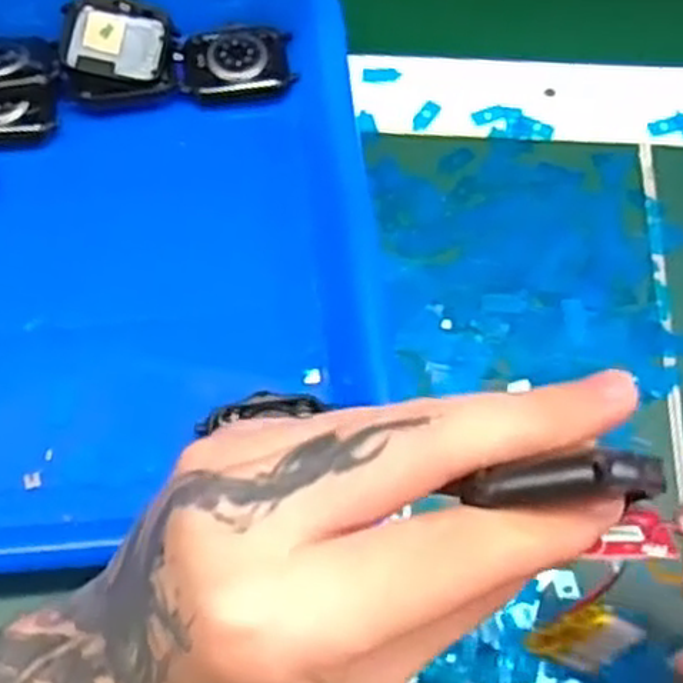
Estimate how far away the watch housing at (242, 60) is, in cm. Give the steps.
Endpoints: (179, 66), (290, 66)
Real span: about 4.7 cm
Span in pixels = 290 - 179 = 111 px
Focal length: about 940 px
Distance from the camera = focal length * real span / span in pixels = 940 * 4.7 / 111 = 39.8 cm
